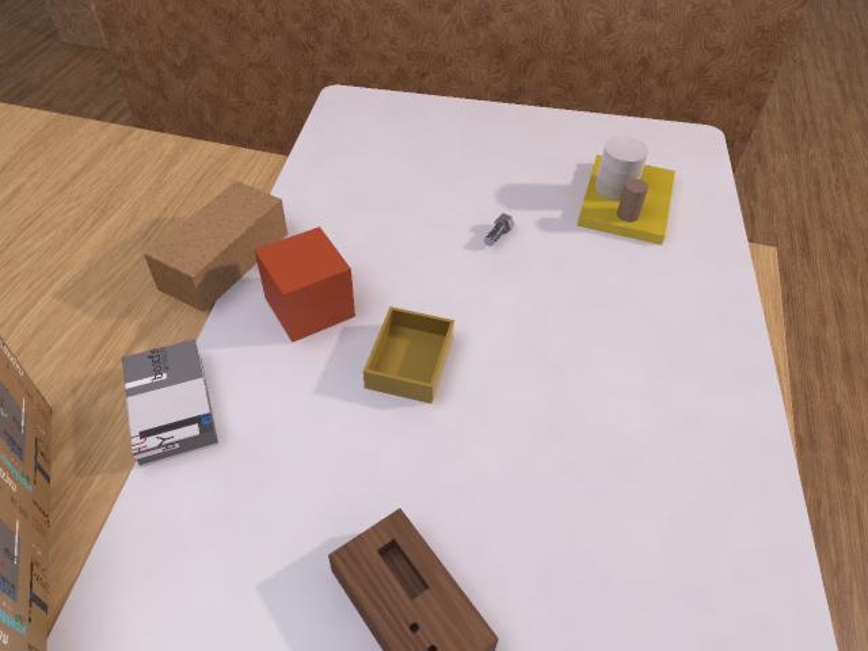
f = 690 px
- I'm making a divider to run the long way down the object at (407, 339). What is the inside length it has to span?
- 6.1 cm
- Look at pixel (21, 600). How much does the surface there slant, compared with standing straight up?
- 0°
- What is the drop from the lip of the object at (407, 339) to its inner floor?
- 1.8 cm
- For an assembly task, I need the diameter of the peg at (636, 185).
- 2.0 cm
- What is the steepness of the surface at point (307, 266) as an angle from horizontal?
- 0°
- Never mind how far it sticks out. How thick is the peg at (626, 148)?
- 3.9 cm
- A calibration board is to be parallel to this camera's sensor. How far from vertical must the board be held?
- 49°
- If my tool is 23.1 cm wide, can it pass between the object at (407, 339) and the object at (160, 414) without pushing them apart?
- No
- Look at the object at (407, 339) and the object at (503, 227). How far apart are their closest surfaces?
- 10.9 cm
